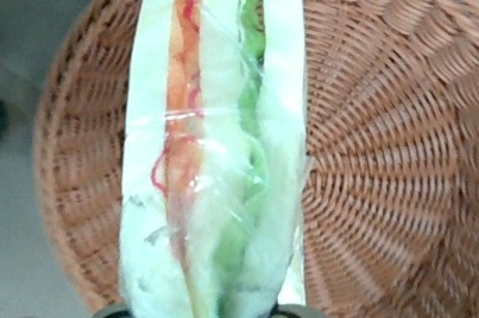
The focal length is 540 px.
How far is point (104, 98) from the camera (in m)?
0.334
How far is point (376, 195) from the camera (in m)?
0.335
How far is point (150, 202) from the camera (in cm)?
11.8
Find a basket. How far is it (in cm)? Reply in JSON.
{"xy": [426, 168], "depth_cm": 32.9}
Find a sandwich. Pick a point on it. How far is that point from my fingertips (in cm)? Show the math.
Where the fingertips would meet: pixel (223, 278), depth ≈ 16.3 cm
Sandwich: pixel (215, 182), depth ≈ 12.0 cm
Ahead = object depth − fingertip depth = 12.0 − 16.3 = -4.3 cm
Right of the fingertips ≈ 0.2 cm
Down from the fingertips ≈ -3.5 cm
Straight-line distance = √(ahead² + right² + down²) = √((-4.3)² + 0.2² + (-3.5)²) = 5.5 cm
